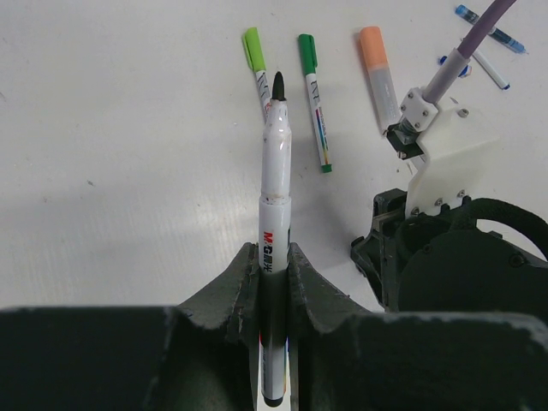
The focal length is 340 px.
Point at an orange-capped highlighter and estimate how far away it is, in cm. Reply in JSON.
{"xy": [375, 59], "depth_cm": 35.0}
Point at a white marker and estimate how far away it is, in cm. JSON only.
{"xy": [493, 73], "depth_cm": 41.7}
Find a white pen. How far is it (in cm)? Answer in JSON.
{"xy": [275, 201], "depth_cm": 9.9}
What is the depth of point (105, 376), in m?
0.030
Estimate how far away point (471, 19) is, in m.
0.411
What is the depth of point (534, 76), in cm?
44.9
